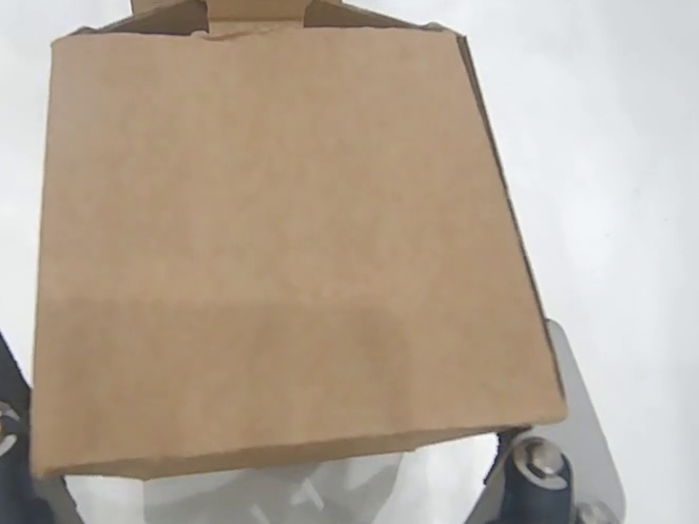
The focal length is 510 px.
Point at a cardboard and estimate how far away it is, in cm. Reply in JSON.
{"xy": [283, 255], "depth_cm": 8.0}
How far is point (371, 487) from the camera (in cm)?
15.0
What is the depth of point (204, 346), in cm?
7.4
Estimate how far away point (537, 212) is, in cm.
18.5
